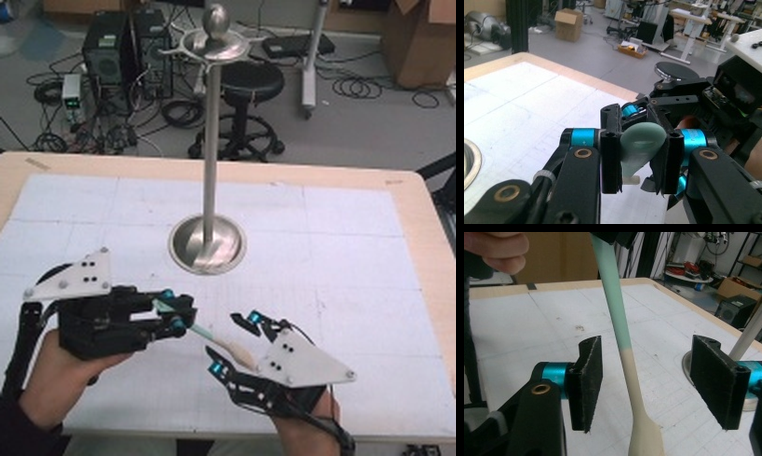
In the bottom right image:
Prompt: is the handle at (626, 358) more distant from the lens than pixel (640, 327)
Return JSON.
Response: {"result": false}

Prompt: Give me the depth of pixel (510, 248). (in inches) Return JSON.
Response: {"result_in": 6.1}

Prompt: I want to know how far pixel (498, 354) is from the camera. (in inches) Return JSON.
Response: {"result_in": 12.4}

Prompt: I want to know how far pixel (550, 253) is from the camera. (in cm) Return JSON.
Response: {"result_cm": 168.2}

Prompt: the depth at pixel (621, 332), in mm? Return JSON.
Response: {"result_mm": 105}

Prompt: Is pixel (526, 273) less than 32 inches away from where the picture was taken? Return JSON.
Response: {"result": false}

